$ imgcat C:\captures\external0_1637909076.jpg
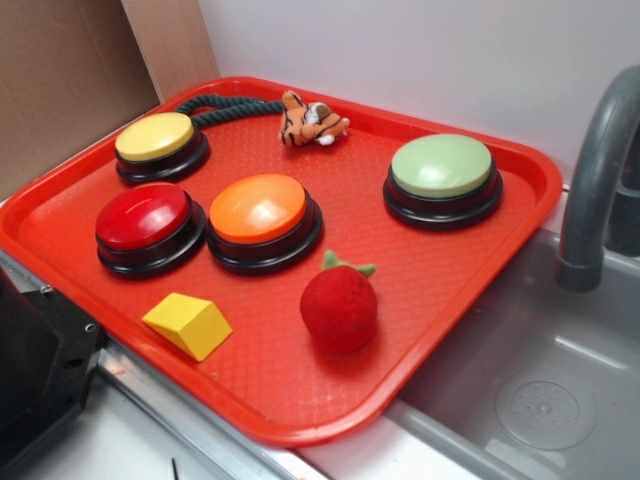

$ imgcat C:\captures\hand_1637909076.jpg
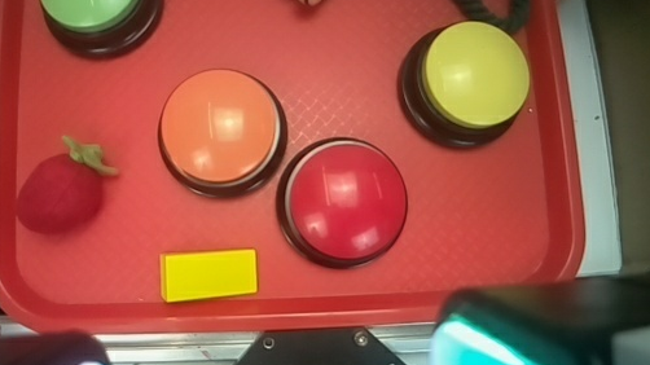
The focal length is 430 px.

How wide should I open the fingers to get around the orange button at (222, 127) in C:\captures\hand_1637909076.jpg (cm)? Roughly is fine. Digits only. 8
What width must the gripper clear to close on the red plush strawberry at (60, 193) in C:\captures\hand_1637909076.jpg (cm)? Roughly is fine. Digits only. 5
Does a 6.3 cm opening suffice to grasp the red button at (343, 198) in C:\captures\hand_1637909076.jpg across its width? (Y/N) N
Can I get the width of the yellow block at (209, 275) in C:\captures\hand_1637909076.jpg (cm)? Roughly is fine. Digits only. 3
